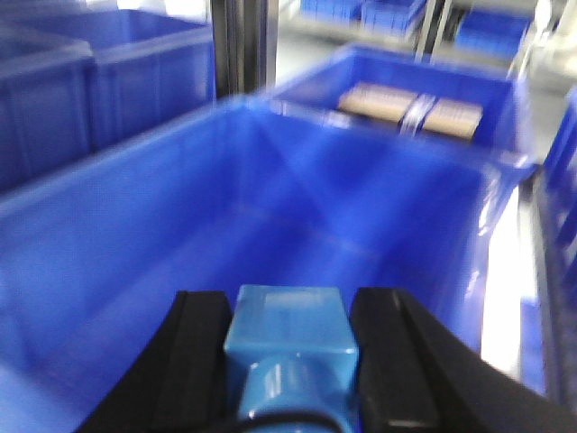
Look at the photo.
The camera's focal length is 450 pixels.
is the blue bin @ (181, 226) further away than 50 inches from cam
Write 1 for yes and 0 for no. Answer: 0
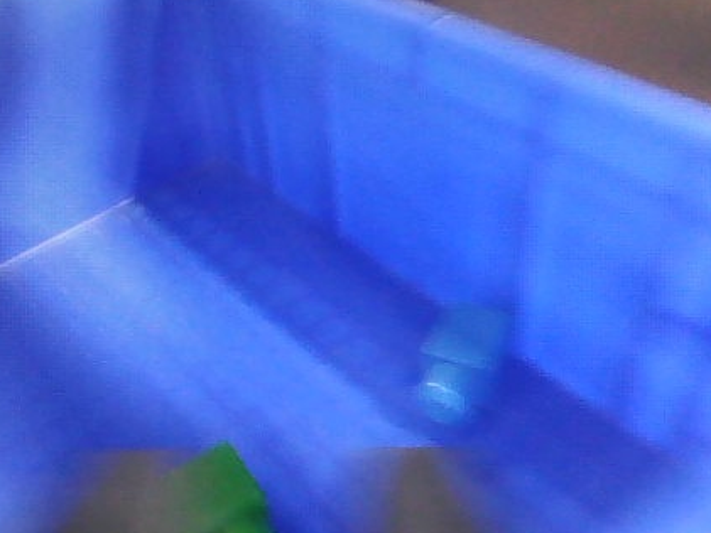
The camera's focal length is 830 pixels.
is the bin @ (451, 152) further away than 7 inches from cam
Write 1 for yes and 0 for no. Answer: 1
